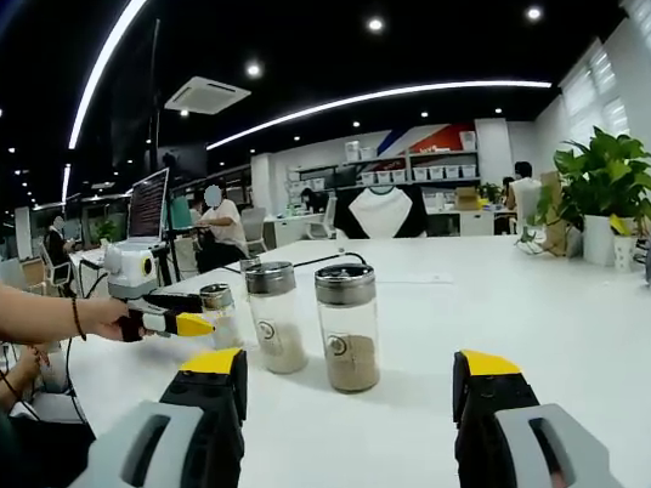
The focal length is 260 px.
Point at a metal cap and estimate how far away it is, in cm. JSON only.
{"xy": [345, 284], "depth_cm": 20.1}
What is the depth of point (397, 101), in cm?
434.3
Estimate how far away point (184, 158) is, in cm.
172.7
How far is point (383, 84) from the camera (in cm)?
351.1
